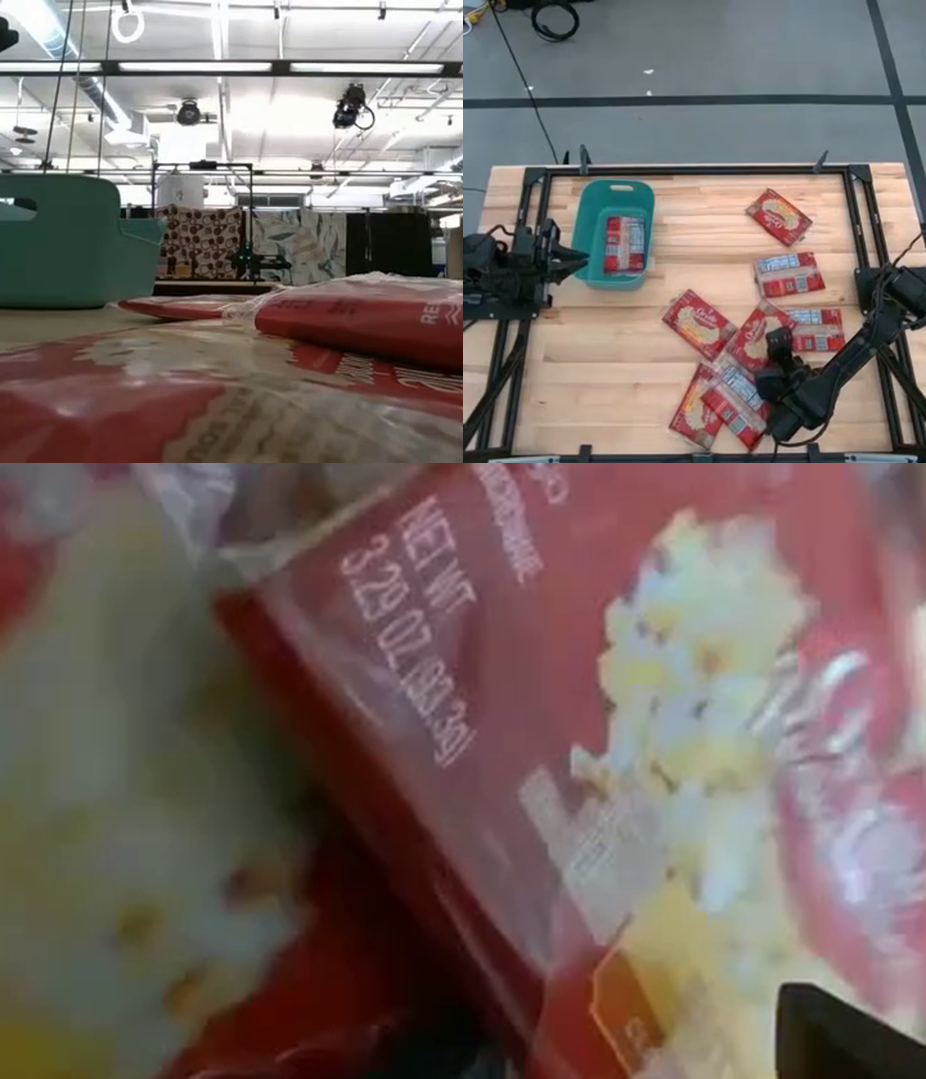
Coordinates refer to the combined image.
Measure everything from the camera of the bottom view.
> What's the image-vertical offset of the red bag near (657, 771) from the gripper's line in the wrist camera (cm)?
Up 3.0 cm.
